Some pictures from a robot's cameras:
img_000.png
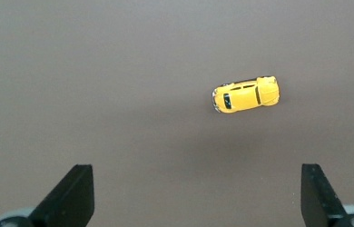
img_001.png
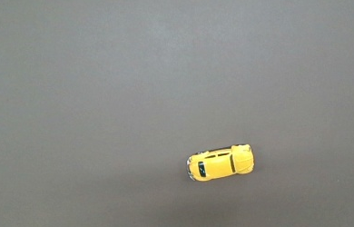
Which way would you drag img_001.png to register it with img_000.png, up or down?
up

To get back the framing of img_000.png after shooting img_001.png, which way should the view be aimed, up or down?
down

